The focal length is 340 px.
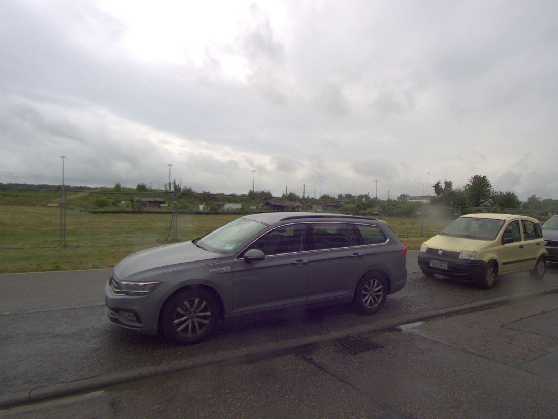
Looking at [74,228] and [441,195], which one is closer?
[74,228]

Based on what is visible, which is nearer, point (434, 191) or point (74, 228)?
point (74, 228)

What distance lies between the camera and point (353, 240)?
5.30m

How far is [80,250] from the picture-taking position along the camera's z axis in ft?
31.5

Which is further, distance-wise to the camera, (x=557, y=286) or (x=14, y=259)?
(x=14, y=259)

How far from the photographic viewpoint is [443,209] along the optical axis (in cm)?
7186

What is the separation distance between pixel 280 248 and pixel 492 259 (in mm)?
5214

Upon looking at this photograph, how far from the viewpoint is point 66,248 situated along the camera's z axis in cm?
1013

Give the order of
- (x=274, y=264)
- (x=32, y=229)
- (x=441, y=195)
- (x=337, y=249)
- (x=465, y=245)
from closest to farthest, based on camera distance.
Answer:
(x=274, y=264), (x=337, y=249), (x=465, y=245), (x=32, y=229), (x=441, y=195)

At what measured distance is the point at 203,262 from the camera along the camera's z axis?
13.7 ft

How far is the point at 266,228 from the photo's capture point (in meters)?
4.64

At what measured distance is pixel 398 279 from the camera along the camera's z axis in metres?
5.60

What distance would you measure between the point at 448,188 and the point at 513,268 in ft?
242

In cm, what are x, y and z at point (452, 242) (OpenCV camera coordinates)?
(379, 68, 734)

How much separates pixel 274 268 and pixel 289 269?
0.21 meters

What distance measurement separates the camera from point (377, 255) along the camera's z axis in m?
5.37

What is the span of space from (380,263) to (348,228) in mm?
746

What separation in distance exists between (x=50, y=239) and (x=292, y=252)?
1129 cm

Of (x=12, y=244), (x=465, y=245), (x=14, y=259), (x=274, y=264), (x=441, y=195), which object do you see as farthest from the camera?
(x=441, y=195)

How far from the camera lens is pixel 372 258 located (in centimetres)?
531

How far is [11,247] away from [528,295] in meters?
13.0

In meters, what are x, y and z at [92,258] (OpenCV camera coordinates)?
(-4.44, 1.12, 8.40)

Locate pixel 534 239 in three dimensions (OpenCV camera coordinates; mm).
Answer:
(6296, 694, 8197)
